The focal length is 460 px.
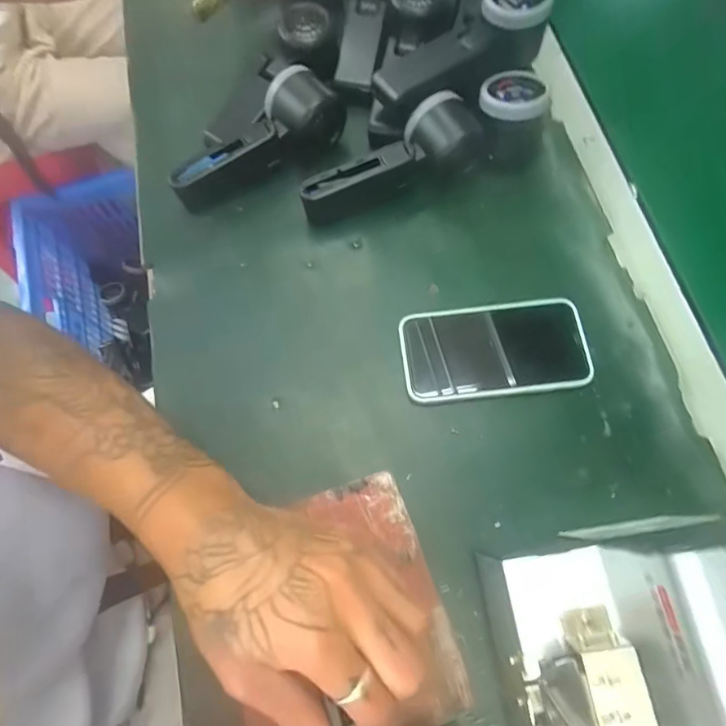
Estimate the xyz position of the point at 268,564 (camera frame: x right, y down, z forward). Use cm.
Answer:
(-4.5, 9.6, 22.1)

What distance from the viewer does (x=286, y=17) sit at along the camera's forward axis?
425 millimetres

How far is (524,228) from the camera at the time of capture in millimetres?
401

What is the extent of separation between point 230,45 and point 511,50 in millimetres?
295

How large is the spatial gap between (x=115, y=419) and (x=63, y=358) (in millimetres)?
59

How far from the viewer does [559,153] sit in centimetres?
42.0

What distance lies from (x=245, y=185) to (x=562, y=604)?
40.6cm

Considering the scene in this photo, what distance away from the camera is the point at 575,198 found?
40.8 centimetres

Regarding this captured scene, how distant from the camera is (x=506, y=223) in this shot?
1.329 feet

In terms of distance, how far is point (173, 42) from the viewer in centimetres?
46.8

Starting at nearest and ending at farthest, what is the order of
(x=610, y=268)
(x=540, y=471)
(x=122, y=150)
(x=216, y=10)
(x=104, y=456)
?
(x=104, y=456)
(x=540, y=471)
(x=610, y=268)
(x=216, y=10)
(x=122, y=150)

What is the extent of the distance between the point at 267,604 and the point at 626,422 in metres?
0.29

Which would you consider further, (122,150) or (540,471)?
(122,150)

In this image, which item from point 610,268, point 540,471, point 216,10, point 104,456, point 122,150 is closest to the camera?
point 104,456

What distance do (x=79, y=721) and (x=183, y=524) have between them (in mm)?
231

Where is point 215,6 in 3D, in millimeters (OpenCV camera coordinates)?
(-144, -349, 453)

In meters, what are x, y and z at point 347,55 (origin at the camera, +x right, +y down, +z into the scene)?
(-0.015, -0.298, 0.449)

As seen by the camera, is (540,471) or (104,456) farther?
(540,471)

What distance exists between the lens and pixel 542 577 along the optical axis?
0.25 m

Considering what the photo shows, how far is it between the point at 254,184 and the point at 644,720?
1.500 feet

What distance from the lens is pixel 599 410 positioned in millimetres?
360

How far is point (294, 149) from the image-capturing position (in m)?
0.42
